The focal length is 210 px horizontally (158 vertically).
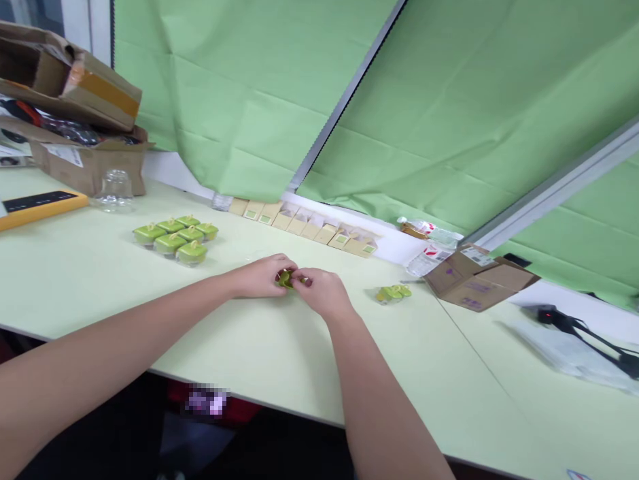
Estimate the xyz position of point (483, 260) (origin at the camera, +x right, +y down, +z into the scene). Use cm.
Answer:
(46.4, 7.7, 68.1)

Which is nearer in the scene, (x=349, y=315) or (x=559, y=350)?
(x=349, y=315)

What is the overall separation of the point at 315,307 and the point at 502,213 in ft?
2.759

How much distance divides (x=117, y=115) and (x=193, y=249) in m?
0.442

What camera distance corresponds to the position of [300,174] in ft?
2.338

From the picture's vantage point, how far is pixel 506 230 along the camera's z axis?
2.781 feet

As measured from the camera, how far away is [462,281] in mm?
676

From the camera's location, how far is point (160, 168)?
64.0cm

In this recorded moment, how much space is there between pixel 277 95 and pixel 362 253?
0.650 metres

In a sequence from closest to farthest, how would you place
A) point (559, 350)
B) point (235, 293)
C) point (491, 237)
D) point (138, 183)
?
point (235, 293) < point (138, 183) < point (559, 350) < point (491, 237)

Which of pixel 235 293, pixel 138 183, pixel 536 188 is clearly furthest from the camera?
pixel 536 188

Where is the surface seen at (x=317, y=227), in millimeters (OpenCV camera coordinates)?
(-9, -57, 717)

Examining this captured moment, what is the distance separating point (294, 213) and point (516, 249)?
33.60 inches

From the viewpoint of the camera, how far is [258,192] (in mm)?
621

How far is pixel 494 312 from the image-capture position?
79.1 centimetres

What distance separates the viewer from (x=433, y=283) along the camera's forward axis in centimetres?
75.2

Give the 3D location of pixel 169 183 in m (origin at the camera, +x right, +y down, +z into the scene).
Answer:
(-0.509, -0.255, 0.667)

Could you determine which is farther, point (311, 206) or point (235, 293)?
point (311, 206)

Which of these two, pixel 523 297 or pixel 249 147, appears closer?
pixel 249 147

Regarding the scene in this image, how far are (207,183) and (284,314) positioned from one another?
542 mm

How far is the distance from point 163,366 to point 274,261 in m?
0.221

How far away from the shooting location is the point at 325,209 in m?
0.737

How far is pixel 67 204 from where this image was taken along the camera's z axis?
36.3cm
